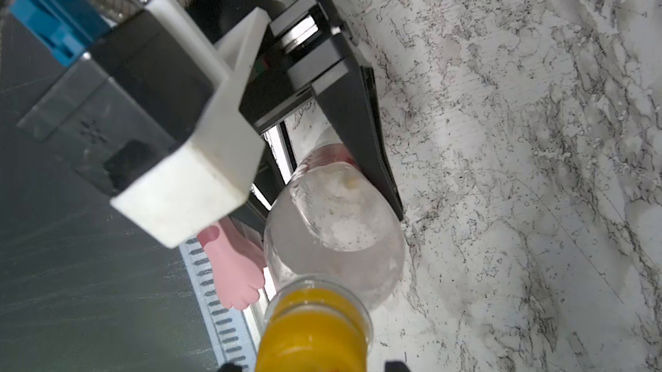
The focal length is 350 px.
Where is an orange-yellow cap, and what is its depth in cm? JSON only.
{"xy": [311, 349], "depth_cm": 7.7}
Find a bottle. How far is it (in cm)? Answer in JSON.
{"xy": [335, 243], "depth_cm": 14.1}
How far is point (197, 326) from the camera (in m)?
0.353
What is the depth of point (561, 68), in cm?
32.5
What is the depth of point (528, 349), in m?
0.371
